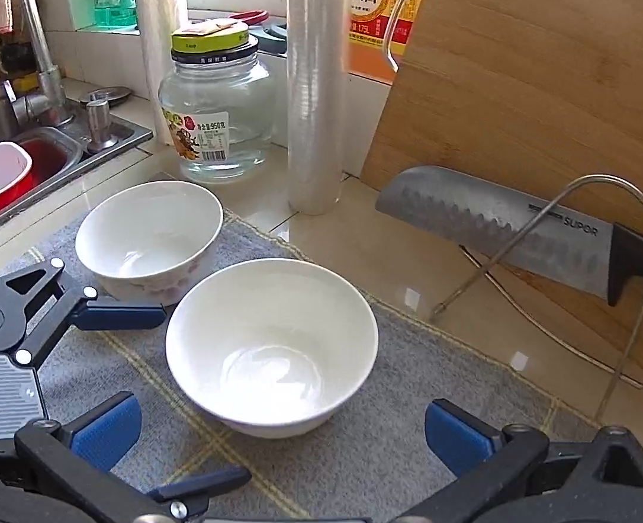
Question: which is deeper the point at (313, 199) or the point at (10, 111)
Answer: The point at (10, 111).

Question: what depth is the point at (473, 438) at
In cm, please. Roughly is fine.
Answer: About 10 cm.

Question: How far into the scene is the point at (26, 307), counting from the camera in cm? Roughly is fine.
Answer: About 18 cm.

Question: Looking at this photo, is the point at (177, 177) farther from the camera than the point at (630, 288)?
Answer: Yes.

